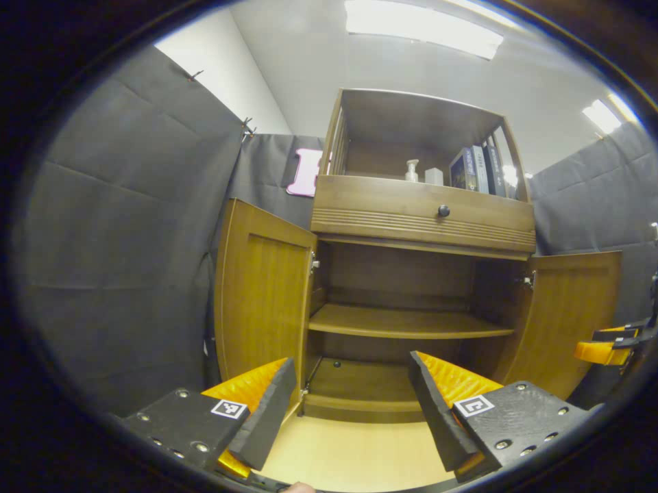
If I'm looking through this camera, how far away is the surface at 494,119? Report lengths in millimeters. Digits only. 501
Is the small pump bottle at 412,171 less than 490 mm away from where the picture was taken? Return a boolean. False
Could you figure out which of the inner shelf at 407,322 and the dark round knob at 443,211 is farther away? inner shelf
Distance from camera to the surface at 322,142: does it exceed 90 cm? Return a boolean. True
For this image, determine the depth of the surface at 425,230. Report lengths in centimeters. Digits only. 45.5
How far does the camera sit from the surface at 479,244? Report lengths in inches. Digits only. 16.7
